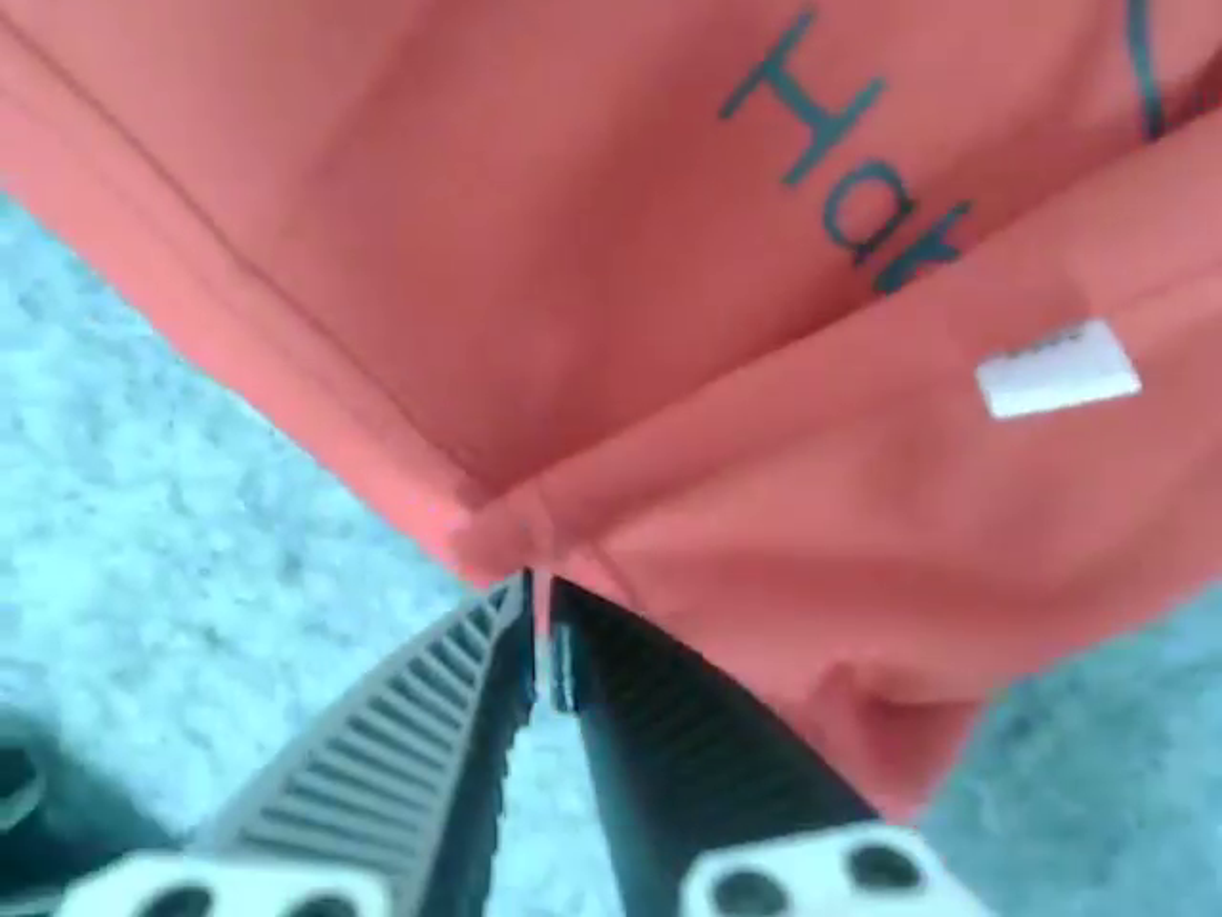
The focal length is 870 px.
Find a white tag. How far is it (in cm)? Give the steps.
Location: (1056, 369)
Edges: (1050, 338), (1064, 407)
Apparent span = √((1064 - 1050)² + (407 - 338)²) = 70 px
Real span ≈ 1.1 cm
Distance = focal length × real span / apparent span = 870 × 1.1 / 70 = 13.7 cm
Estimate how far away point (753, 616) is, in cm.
15.2
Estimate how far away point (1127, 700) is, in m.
0.164
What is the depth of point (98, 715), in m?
0.168
